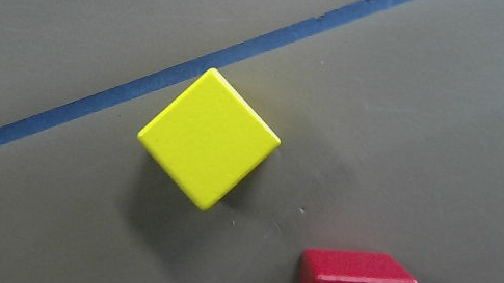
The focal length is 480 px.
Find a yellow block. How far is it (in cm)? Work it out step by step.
Pixel: (207, 138)
Endpoints: (169, 174), (247, 104)
Apparent span = √((247 − 169)² + (174 − 104)²) = 105 px
Real span ≈ 4.9 cm
Depth = focal length × real span / apparent span = 480 × 4.9 / 105 = 22.4 cm
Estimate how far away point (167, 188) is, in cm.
27.2
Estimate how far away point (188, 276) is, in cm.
27.0
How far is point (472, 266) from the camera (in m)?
0.271
